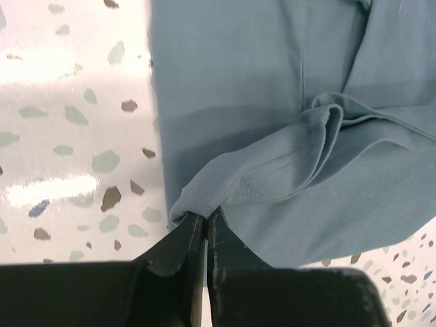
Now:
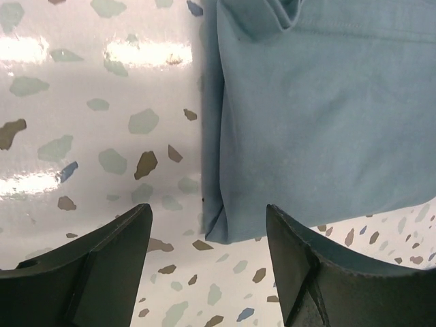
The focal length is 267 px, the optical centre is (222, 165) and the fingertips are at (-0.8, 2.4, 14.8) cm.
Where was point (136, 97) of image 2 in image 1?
[97, 141]
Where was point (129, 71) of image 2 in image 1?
[88, 120]
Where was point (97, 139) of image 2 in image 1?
[64, 179]
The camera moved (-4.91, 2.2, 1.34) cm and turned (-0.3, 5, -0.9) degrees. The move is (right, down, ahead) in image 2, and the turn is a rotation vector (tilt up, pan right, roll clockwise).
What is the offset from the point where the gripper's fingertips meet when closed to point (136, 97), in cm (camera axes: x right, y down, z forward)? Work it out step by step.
In image 1: (97, 141)
Lens distortion: small
Without the rotation = (97, 141) rotated by (0.3, -5, 0.9) degrees = (68, 136)
Disparity in x = 68 - 136 = -68 px
Pixels from centre = 68 - 222 = -154 px
Depth = (focal length · move right - pixels from centre · move ahead) / disparity = (267 · (-4.91) - (-154) · 1.34) / (-68) = (-1310.97 - (-206.36)) / (-68) = -1104.61 / (-68) = 16.2 cm
Right of the camera = (x - centre x) · depth / focal length = (136 - 222) · 16.2 / 267 = -5.2 cm
Down from the camera = (y - centre y) · depth / focal length = (97 - 165) · 16.2 / 267 = -4.1 cm
Offset = (right, down, depth) - fingertips = (-5.2, -4.1, 16.2) - (-0.8, 2.4, 14.8) = (-4.4, -6.5, 1.4) cm
Would closing now pinch that exact spot? no
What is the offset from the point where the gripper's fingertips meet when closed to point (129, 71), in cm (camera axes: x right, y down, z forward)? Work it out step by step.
In image 1: (88, 120)
Lens distortion: small
Without the rotation = (88, 120) rotated by (0.3, -5, 0.9) degrees = (58, 114)
Disparity in x = 58 - 129 = -71 px
Pixels from centre = 58 - 222 = -164 px
Depth = (focal length · move right - pixels from centre · move ahead) / disparity = (267 · (-4.91) - (-164) · 1.34) / (-71) = (-1310.97 - (-219.76)) / (-71) = -1091.21 / (-71) = 15.4 cm
Right of the camera = (x - centre x) · depth / focal length = (129 - 222) · 15.4 / 267 = -5.4 cm
Down from the camera = (y - centre y) · depth / focal length = (71 - 165) · 15.4 / 267 = -5.4 cm
Offset = (right, down, depth) - fingertips = (-5.4, -5.4, 15.4) - (-0.8, 2.4, 14.8) = (-4.6, -7.8, 0.6) cm
Would closing now pinch that exact spot? no
